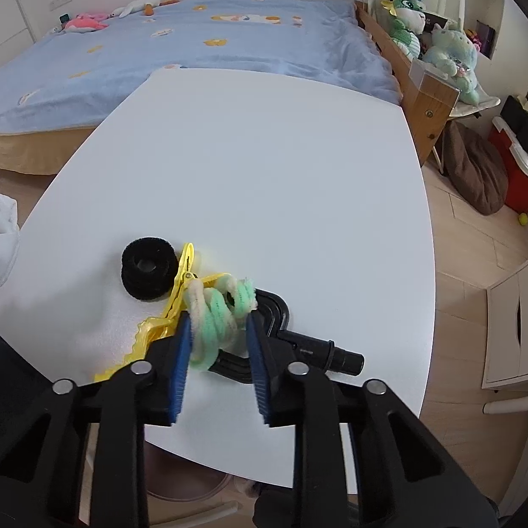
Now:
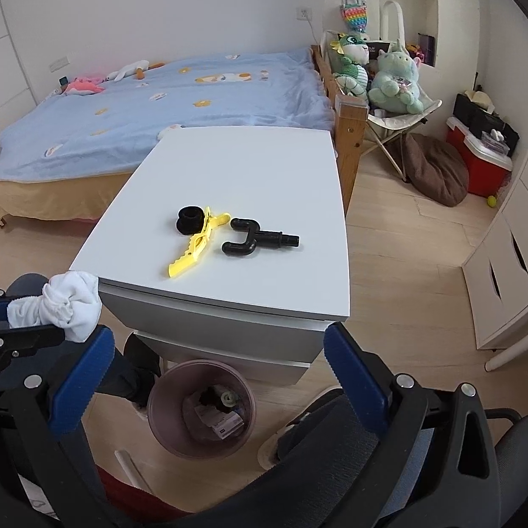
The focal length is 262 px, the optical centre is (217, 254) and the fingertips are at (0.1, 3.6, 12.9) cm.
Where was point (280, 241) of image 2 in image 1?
[330, 363]
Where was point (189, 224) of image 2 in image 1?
[142, 282]
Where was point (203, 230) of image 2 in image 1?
[170, 304]
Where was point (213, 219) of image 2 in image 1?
[194, 278]
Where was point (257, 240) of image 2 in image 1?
[278, 354]
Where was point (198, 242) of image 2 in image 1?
[154, 336]
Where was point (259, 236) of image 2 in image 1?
[287, 346]
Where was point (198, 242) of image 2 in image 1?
[155, 337]
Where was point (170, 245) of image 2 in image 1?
[108, 312]
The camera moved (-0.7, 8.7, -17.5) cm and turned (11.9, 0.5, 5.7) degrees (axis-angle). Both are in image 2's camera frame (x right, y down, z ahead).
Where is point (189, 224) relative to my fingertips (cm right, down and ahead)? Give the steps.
Same point in image 1: (142, 282)
Lens distortion: small
Corrected for the turn = (142, 282) rotated by (-11.9, -0.5, -5.7) degrees = (142, 347)
Parallax in y = 347 − 224 = 123 px
Pixels from centre = 347 − 254 = 93 px
Depth = (focal length × move down − pixels from centre × move ahead) ÷ parallax = (262 × 8.7 − 93 × (-17.5)) ÷ 123 = (2279.4 − (-1627.5)) ÷ 123 = 3906.9 ÷ 123 = 31.8 cm
Right of the camera ≈ -3.4 cm
Down from the camera ≈ -3.8 cm
Offset = (right, down, depth) − fingertips = (-3.4, -3.8, 31.8) − (0.1, 3.6, 12.9) = (-3.5, -7.4, 18.9) cm
Between the fingers? no
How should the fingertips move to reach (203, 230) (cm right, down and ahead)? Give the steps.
Same point in image 1: (170, 304)
Lens distortion: small
Corrected for the turn = (170, 304) rotated by (-11.9, -0.5, -5.7) degrees = (173, 369)
Parallax in y = 369 − 230 = 139 px
Pixels from centre = 369 − 254 = 115 px
Depth = (focal length × move down − pixels from centre × move ahead) ÷ parallax = (262 × 8.7 − 115 × (-17.5)) ÷ 139 = (2279.4 − (-2012.5)) ÷ 139 = 4291.9 ÷ 139 = 30.9 cm
Right of the camera = (x − centre x) × depth ÷ focal length = (203 − 217) × 30.9 ÷ 262 = -1.7 cm
Down from the camera = (y − centre y) × depth ÷ focal length = (230 − 254) × 30.9 ÷ 262 = -2.8 cm
Offset = (right, down, depth) − fingertips = (-1.7, -2.8, 30.9) − (0.1, 3.6, 12.9) = (-1.8, -6.4, 18.0) cm
Between the fingers? no
